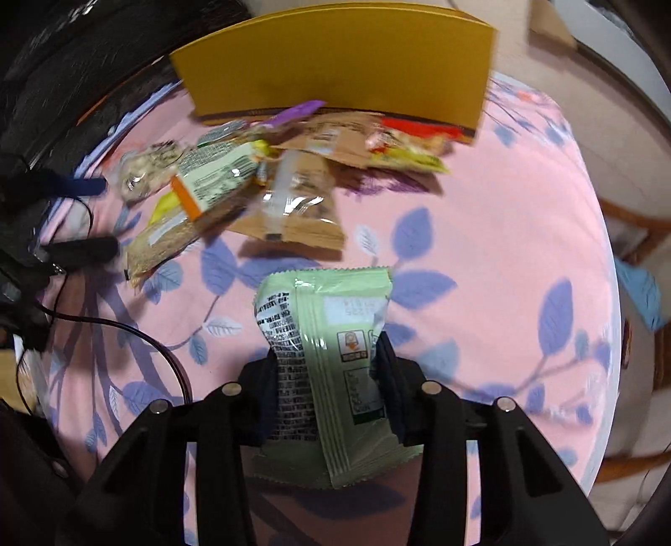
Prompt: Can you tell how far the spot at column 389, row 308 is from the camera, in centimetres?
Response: 13.5 centimetres.

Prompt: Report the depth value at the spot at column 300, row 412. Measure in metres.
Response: 0.093 metres.

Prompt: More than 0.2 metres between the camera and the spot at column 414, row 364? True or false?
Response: False.

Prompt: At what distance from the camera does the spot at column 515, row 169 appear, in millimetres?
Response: 175 millimetres.

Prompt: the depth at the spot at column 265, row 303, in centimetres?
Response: 11.2 centimetres.

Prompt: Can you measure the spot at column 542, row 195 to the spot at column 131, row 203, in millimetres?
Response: 414 millimetres.

